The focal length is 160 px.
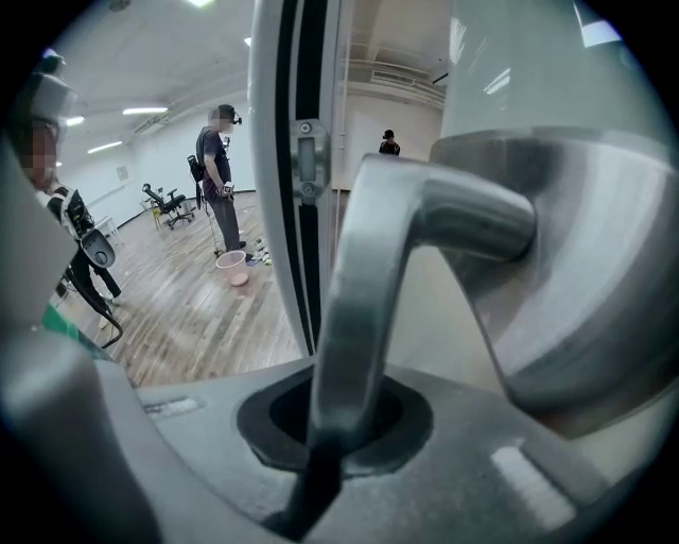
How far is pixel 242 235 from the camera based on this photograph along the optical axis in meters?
2.066

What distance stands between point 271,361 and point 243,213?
3.016 metres

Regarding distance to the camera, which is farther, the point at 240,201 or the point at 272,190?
the point at 240,201

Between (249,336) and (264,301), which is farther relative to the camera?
(264,301)

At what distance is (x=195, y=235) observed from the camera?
7.056 feet

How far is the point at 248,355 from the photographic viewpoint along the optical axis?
0.859 metres

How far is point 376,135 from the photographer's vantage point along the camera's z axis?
134.07 inches

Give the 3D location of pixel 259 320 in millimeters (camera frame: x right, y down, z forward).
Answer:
(-608, 357, 1069)

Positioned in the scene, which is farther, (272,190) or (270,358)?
(270,358)

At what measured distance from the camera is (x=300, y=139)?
11.8cm

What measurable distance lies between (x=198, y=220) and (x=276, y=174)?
4042 mm

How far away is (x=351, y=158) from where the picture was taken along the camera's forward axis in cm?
382.4

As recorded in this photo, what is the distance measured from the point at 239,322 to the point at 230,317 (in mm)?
103

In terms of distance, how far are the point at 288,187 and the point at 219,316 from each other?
1373mm

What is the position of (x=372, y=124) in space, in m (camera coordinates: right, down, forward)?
(0.772, -3.758, 3.248)

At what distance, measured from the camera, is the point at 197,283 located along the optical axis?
1.325 m

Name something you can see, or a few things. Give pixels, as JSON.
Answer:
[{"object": "door handle", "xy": [423, 239]}]

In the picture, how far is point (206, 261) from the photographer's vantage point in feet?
5.236
